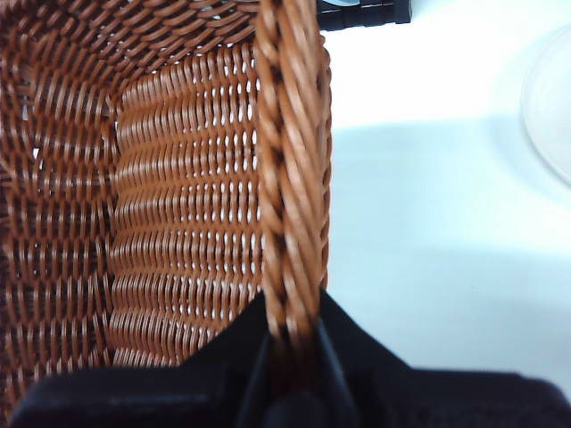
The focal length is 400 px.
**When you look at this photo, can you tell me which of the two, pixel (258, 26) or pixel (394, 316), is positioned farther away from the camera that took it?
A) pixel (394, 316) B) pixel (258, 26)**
A

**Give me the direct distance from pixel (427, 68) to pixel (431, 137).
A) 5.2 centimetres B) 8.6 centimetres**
B

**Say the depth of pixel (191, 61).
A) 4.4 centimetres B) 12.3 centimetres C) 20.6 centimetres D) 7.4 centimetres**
C

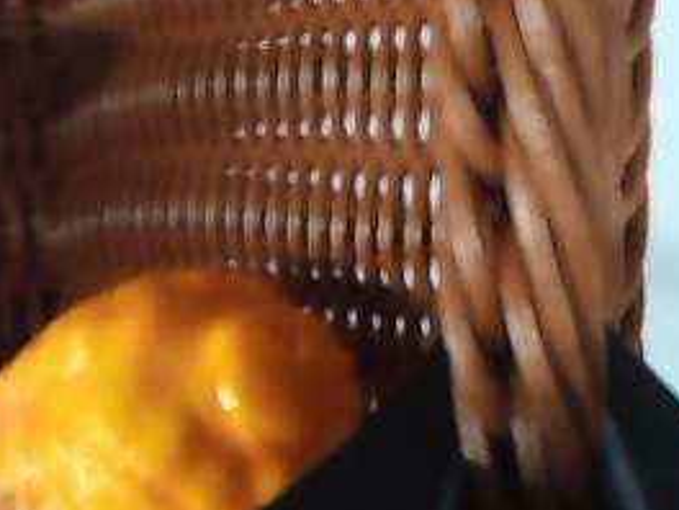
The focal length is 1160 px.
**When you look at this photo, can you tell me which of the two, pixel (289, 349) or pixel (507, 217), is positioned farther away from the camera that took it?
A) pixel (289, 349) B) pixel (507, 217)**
A

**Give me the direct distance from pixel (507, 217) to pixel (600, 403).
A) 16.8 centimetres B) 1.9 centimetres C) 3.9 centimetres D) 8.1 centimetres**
B

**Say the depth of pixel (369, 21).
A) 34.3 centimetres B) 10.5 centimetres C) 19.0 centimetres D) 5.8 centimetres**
C

